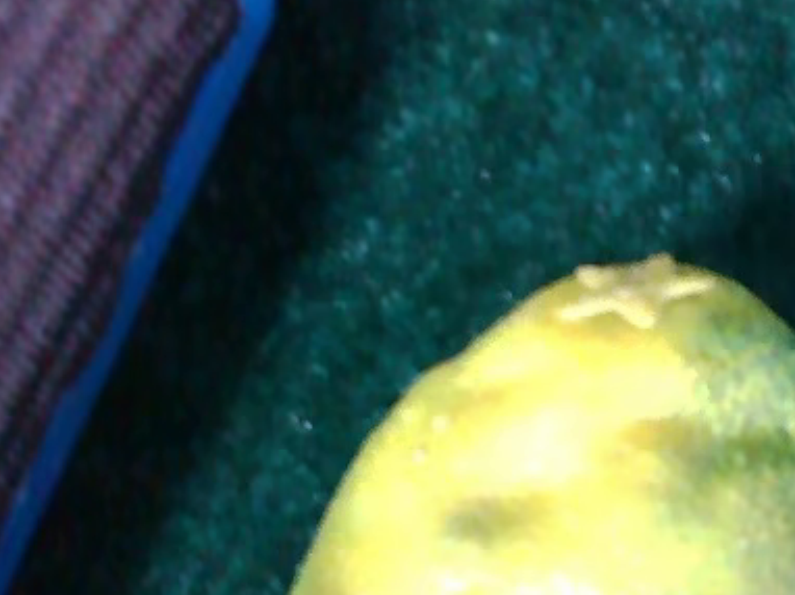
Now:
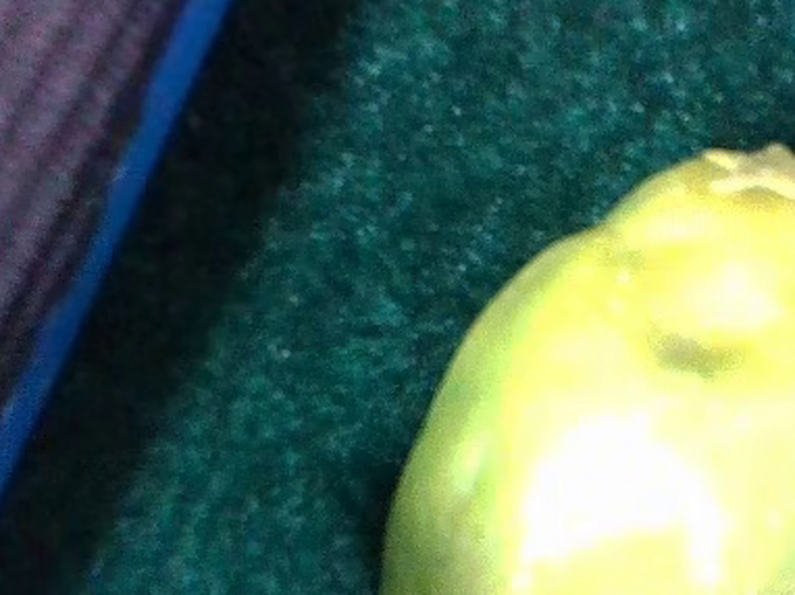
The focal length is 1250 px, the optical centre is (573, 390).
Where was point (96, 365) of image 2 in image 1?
[112, 441]
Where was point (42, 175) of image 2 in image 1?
[56, 259]
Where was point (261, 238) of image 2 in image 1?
[283, 308]
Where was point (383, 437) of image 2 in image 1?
hidden
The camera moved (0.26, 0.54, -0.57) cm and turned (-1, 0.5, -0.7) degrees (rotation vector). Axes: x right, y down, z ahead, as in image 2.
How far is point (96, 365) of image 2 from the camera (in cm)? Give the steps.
Same point in image 1: (112, 441)
Lens distortion: small
Corrected for the turn = (112, 441) rotated by (1, -0.5, 0.7) degrees = (99, 414)
Disparity in y = 414 - 365 = 49 px
Pixels from centre = 414 - 390 = 24 px
Depth = (focal length * move down - pixels from centre * move ahead) / disparity = (1250 * 0.54 - 24 * (-0.57)) / 49 = (675 - (-13.68)) / 49 = 688.68 / 49 = 14.1 cm
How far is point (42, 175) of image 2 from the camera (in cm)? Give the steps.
Same point in image 1: (56, 259)
Lens distortion: small
Corrected for the turn = (56, 259) rotated by (1, -0.5, 0.7) degrees = (44, 230)
Disparity in y = 230 - 175 = 55 px
Pixels from centre = 230 - 390 = -160 px
Depth = (focal length * move down - pixels from centre * move ahead) / disparity = (1250 * 0.54 - (-160) * (-0.57)) / 55 = (675 - 91.2) / 55 = 583.8 / 55 = 10.6 cm
